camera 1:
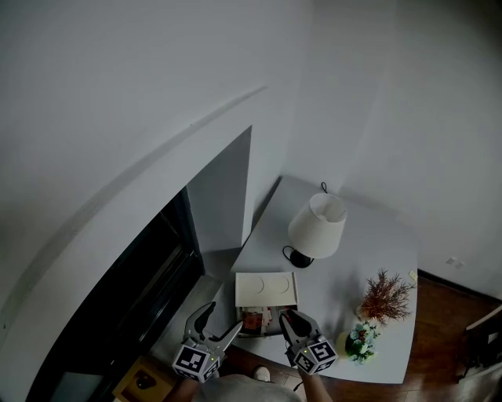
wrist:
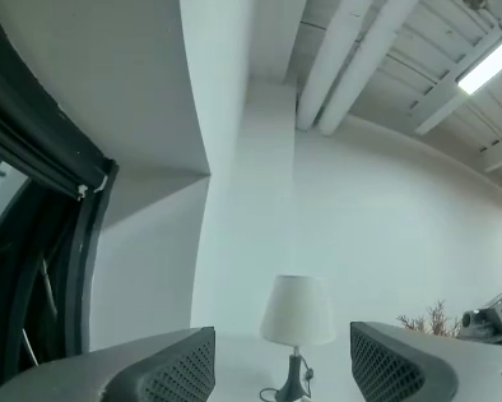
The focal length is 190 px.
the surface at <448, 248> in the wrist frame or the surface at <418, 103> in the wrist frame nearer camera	the surface at <448, 248> in the wrist frame
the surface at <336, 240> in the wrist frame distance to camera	1.3 m
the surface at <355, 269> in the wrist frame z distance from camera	1.2 m
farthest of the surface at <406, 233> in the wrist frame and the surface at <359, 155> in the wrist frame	the surface at <359, 155> in the wrist frame
